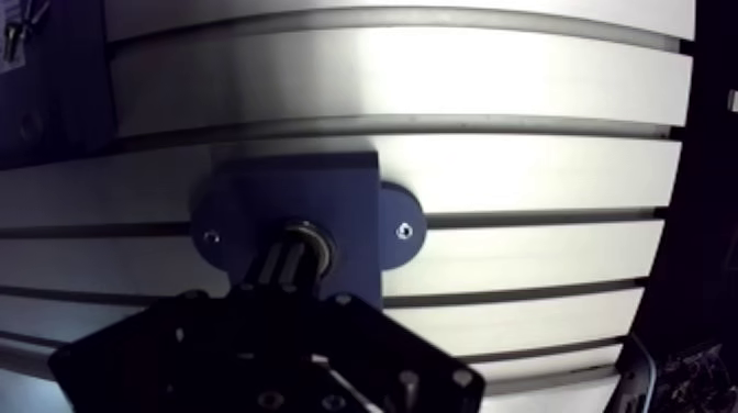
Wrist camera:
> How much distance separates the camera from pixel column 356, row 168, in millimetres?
174 mm
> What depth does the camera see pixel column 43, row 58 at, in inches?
6.3 in
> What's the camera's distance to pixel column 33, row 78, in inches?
6.5 in
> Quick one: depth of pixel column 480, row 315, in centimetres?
23.8 cm
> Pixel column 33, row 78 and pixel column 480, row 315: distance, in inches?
11.4 in
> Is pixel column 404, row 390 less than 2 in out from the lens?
no
